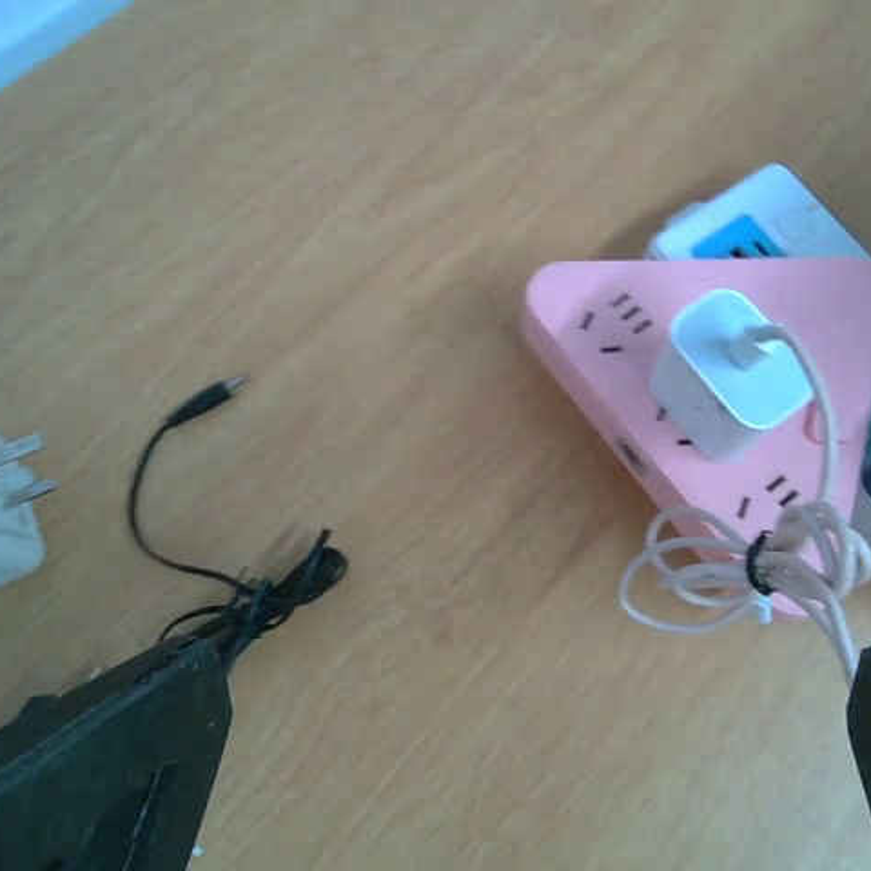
### Is a leftward sweep from the image centre the one that risks meeting the pink triangular adapter seen at <617, 378>?
[A] no [B] yes
[A] no

### Should someone behind the camera, looking the same way, grab the white charger seen at <732, 372> with their right or left hand to avoid reaching across their body?
[A] left [B] right
[B] right

### Swinging the camera right or left: which one points it more away from the pink triangular adapter seen at <617, 378>?
[A] right [B] left
[B] left

